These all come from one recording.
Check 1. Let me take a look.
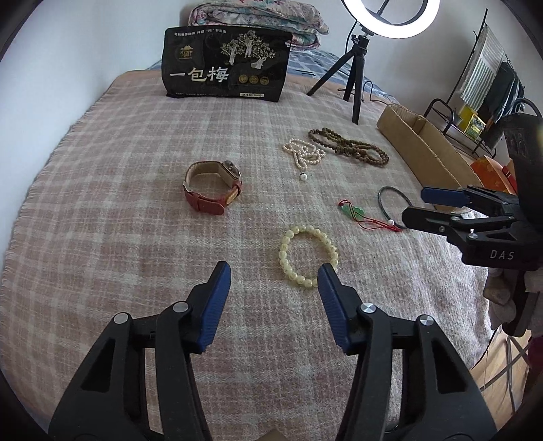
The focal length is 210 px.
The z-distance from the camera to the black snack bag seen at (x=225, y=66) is 0.31 m.
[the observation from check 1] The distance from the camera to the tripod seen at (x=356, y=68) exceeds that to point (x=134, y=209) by 0.15 m.
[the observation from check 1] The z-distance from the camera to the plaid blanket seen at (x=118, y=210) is 0.18 m.
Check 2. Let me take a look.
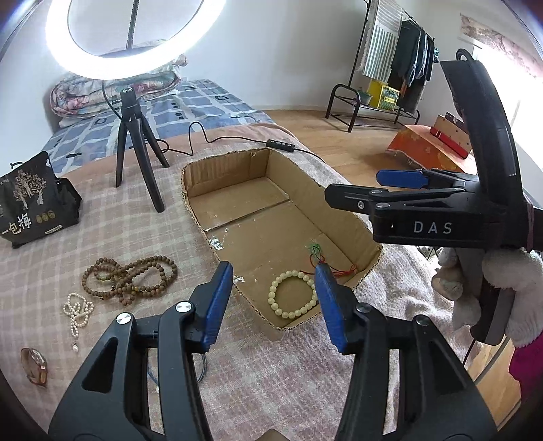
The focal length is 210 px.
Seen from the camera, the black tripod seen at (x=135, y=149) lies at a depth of 0.26 m.
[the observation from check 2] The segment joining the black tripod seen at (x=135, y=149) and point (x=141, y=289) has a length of 0.21 m.
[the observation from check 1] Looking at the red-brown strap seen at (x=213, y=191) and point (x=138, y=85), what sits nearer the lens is the red-brown strap seen at (x=213, y=191).
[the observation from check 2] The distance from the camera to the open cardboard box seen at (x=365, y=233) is 0.25 m.
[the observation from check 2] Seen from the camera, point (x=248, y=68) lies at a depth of 1.38 m.
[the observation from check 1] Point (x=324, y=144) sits 0.29 m from the camera.
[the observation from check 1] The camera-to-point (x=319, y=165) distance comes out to 0.27 m.
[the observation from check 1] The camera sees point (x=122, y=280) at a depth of 0.14 m.
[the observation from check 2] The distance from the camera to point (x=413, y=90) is 1.61 m.
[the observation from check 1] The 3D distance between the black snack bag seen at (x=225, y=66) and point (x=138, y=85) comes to 0.24 m.
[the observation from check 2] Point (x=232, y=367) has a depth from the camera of 0.17 m.
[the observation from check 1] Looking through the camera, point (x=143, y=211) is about 0.18 m away.
